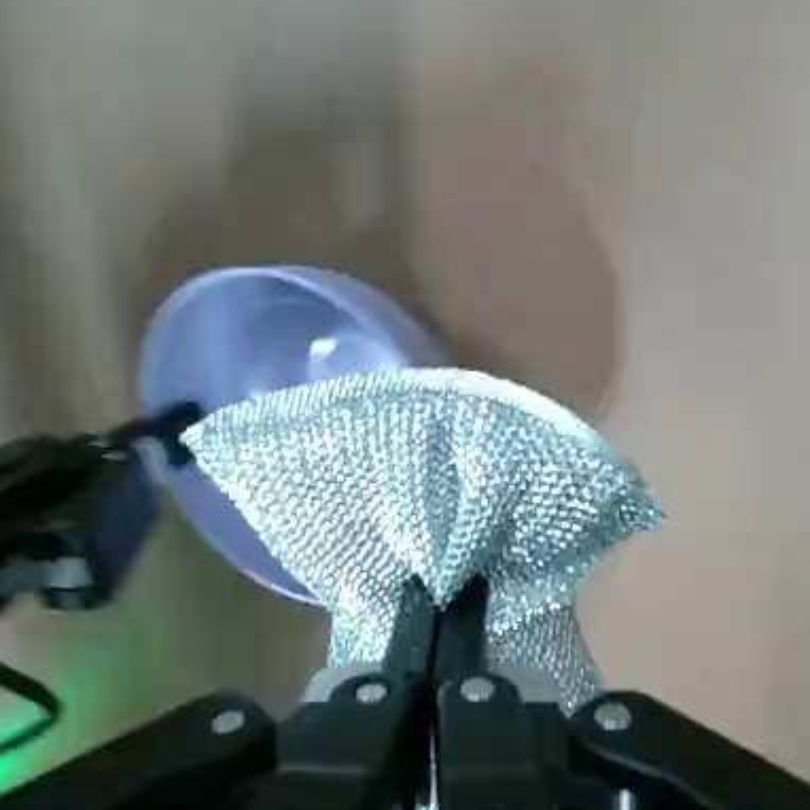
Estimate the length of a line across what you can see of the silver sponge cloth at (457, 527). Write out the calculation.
Actual size: about 7.4 cm
Edge pixels: (215, 481), (603, 555)
Apparent size = sqrt((603 - 215)^2 + (555 - 481)^2) = 395 px
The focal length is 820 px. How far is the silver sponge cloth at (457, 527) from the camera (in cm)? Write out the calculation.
Distance from the camera = focal length * actual size / apparent size = 820 * 7.4 / 395 = 15.4 cm
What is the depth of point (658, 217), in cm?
28.9
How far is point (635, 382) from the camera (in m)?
0.318
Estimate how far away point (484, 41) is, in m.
0.287
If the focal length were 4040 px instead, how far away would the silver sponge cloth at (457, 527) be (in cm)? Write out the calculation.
Distance from the camera = focal length * actual size / apparent size = 4040 * 7.4 / 395 = 75.7 cm
